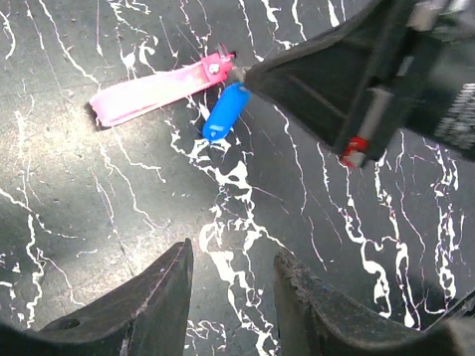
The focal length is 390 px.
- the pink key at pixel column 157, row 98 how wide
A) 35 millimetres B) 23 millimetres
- B)
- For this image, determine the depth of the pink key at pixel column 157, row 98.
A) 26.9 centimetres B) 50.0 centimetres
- A)
